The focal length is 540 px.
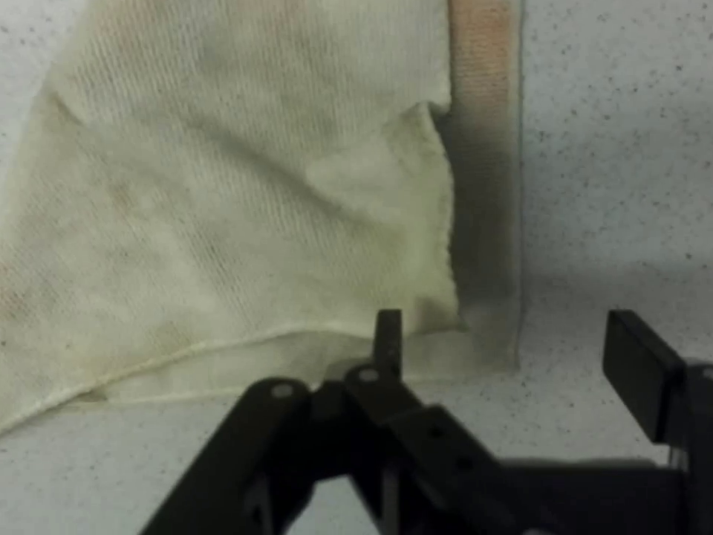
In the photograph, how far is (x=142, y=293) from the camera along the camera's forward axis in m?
0.23

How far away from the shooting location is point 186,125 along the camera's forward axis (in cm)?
20.1

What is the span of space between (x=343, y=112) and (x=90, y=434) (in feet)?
0.62

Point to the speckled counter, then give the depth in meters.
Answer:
[703,148], 0.201 meters

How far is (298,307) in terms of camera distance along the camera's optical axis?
231mm

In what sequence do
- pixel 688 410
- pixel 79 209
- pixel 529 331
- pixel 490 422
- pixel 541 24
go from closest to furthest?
pixel 688 410 → pixel 541 24 → pixel 79 209 → pixel 529 331 → pixel 490 422

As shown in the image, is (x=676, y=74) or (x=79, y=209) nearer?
(x=676, y=74)

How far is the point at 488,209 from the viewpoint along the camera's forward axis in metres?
0.21

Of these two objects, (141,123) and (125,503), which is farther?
(125,503)

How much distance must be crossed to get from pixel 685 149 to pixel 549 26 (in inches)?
2.88

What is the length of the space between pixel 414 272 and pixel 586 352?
0.09 m

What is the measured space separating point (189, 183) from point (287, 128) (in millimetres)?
43

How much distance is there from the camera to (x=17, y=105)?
0.20 m

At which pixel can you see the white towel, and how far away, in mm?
(220,222), 216 mm

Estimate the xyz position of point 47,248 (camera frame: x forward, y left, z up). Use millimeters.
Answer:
(222, 119, 7)

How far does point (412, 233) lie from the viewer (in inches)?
8.39

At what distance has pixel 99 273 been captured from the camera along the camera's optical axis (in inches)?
8.90

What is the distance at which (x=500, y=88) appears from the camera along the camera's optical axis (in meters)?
0.19

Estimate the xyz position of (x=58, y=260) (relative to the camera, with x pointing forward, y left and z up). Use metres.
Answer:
(0.224, 0.116, 0.003)
